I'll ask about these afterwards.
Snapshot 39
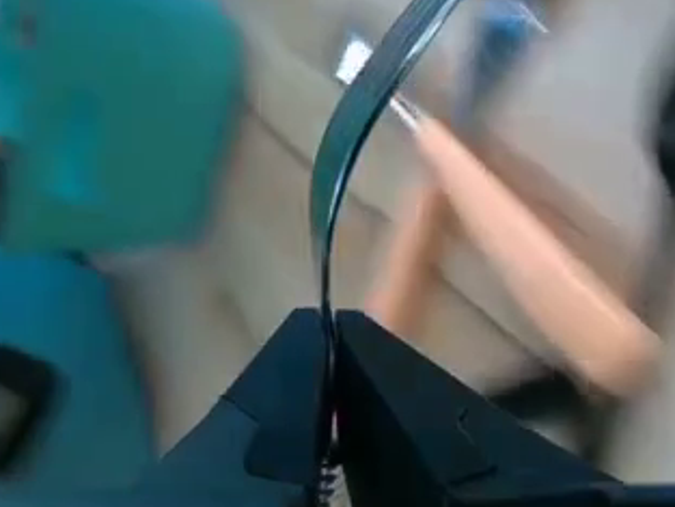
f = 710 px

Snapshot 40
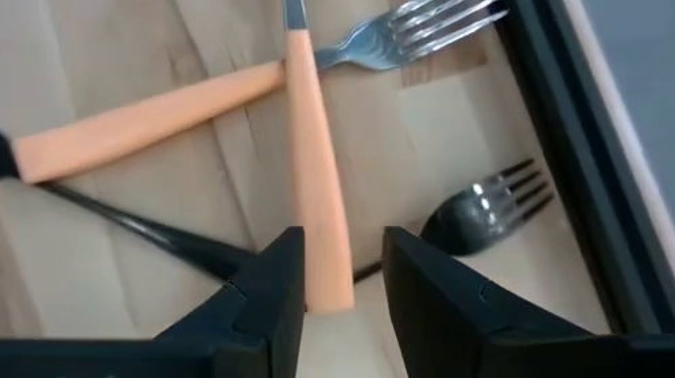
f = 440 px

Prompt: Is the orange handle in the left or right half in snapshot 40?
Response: left

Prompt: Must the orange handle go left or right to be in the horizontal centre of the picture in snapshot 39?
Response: left

